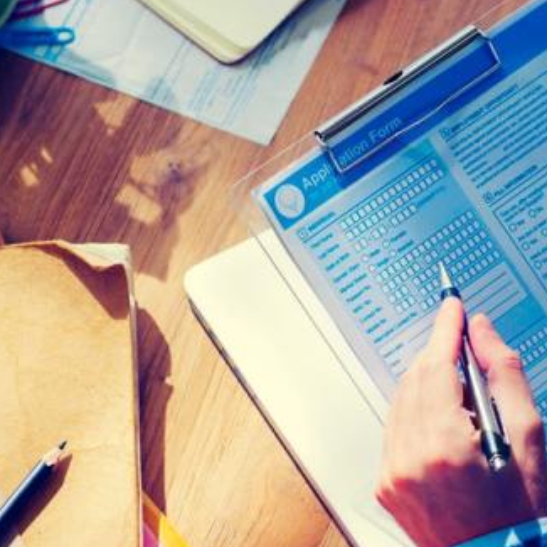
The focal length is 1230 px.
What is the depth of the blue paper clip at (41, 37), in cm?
102.2
